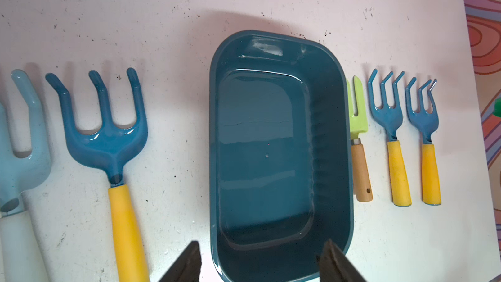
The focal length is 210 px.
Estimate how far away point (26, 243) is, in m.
0.18
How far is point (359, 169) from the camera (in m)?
0.31
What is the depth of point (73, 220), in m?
0.20
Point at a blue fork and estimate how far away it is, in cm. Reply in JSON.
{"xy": [425, 120], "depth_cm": 38.9}
